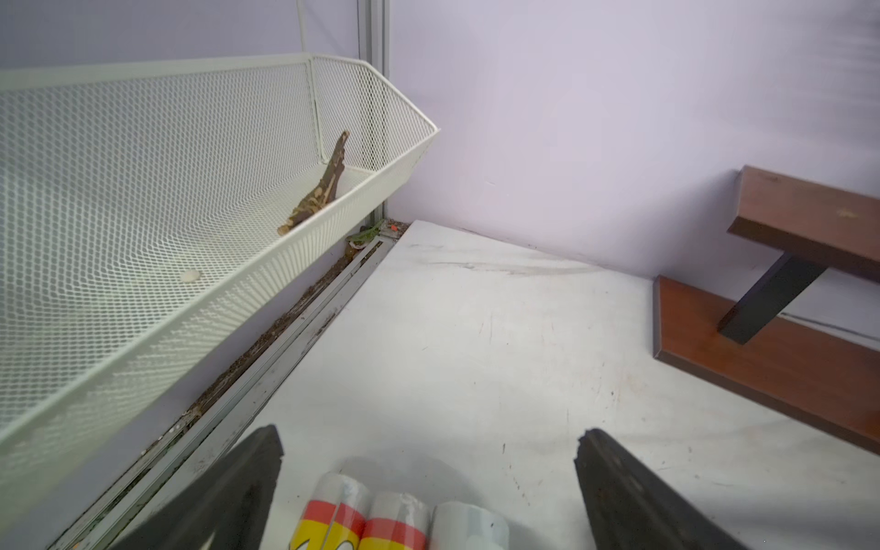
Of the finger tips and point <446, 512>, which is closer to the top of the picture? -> the finger tips
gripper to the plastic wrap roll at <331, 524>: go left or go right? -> left
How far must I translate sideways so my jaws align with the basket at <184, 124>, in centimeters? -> 16.7 cm to the left
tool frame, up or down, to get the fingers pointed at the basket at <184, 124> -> up
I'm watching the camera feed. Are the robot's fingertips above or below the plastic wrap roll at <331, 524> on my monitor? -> above
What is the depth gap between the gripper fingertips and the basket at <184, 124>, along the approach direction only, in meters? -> 0.165 m
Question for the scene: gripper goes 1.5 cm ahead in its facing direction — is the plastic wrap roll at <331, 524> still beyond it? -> yes
